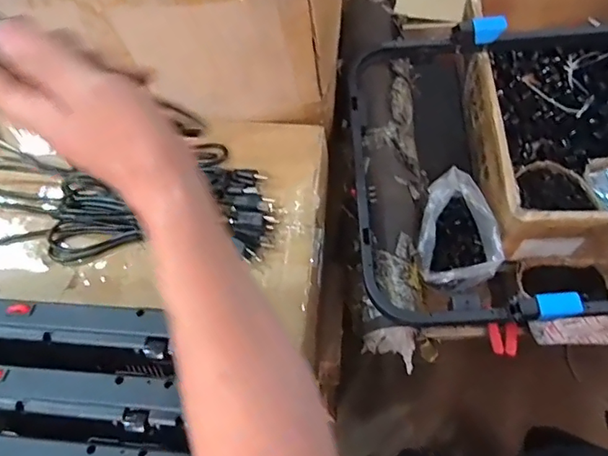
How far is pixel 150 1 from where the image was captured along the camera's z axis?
0.59 m

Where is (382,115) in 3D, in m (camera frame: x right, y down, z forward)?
(0.132, -0.186, 0.804)

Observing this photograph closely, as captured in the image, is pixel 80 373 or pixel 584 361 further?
pixel 584 361

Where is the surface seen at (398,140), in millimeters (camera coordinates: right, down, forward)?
(156, -143, 798)

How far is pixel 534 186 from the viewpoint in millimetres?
863

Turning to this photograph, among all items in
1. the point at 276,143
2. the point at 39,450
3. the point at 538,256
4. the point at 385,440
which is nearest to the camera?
the point at 39,450

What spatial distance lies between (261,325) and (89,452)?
0.25 meters

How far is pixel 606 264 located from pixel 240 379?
0.75 m

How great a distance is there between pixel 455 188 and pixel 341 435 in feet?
2.52

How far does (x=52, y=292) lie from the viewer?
676mm

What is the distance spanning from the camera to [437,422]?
1.36m

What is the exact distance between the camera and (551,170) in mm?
869

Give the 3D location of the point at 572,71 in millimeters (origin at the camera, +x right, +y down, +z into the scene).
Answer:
(566, -328, 998)

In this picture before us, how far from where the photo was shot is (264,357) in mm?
346

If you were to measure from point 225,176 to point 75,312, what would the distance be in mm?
275

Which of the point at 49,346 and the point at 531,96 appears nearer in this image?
the point at 49,346

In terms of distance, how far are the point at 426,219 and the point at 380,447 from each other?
778mm

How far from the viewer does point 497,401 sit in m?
1.40

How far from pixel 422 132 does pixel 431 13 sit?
46.90 inches

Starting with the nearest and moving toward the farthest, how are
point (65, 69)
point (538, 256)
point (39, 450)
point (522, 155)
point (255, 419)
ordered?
1. point (65, 69)
2. point (255, 419)
3. point (39, 450)
4. point (538, 256)
5. point (522, 155)

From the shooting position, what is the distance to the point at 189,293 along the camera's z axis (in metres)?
0.33

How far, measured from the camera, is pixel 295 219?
68.2cm
